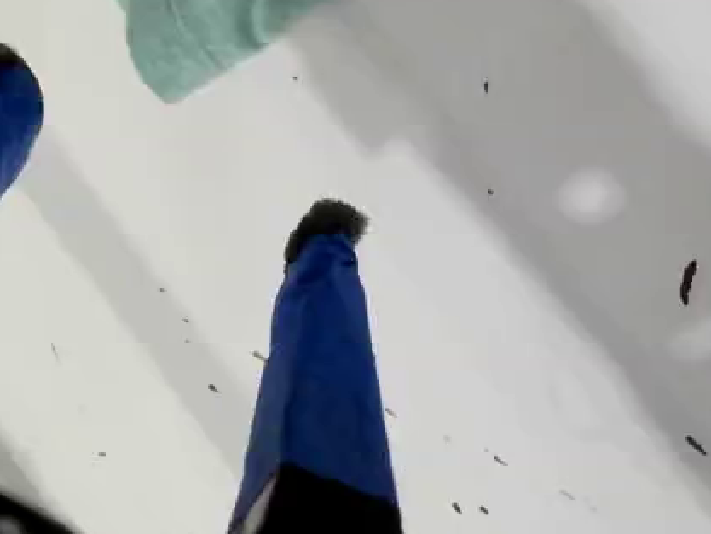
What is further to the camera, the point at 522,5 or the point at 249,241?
the point at 249,241

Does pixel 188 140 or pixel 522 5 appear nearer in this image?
pixel 522 5

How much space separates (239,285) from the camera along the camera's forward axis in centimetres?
27.4

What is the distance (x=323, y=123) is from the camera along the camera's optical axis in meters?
0.228

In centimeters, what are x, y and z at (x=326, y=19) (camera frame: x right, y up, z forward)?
(-0.7, 6.2, 21.2)

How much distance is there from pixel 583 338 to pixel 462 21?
0.083 meters

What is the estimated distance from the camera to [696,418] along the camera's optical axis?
0.209 m

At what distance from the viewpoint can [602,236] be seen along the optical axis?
0.199 meters

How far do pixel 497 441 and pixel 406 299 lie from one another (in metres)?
0.049

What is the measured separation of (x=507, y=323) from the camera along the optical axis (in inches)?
8.80

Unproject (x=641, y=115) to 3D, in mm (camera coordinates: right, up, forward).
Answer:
(59, 32, 182)

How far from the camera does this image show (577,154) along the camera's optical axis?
0.634ft

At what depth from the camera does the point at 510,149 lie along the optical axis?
20.1cm

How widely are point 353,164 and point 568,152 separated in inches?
2.32

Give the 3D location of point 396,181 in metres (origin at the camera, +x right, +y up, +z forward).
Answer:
(0.011, 0.022, 0.222)

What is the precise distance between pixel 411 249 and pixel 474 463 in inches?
2.75

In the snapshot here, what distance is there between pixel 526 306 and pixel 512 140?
4.4 centimetres

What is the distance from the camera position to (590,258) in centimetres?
20.3

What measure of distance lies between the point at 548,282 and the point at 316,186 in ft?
0.229

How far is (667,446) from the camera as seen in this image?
0.217 metres
